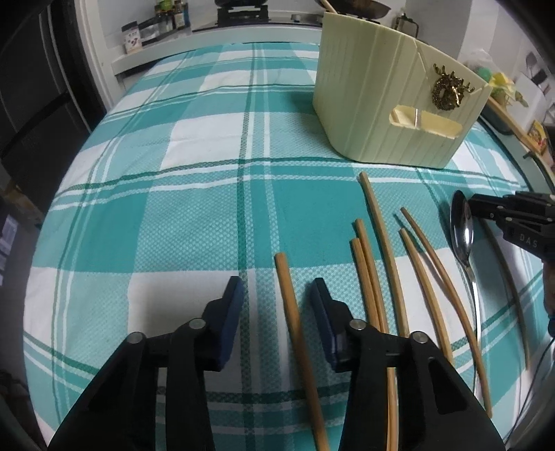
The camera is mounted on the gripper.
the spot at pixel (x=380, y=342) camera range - 6.6 cm
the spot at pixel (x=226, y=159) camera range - 17.3 cm
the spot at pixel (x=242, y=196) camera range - 15.4 cm
